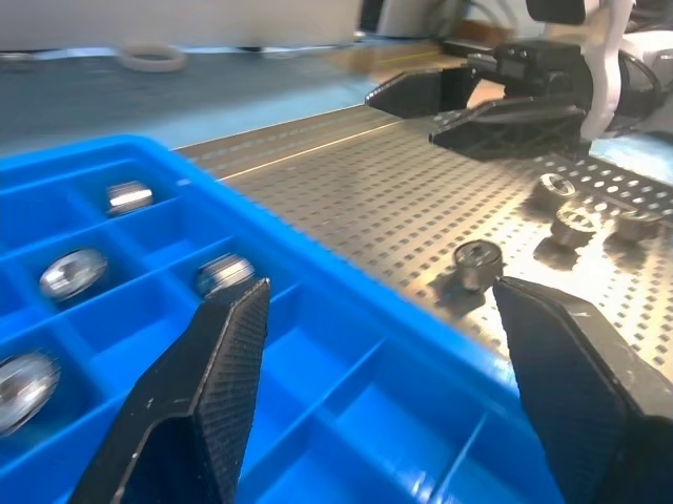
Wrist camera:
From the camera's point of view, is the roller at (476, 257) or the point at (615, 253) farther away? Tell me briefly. The point at (615, 253) is farther.
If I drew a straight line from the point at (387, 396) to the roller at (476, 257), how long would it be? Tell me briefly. About 5 inches, straight-line.
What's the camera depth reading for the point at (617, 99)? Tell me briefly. It's 8 inches away.
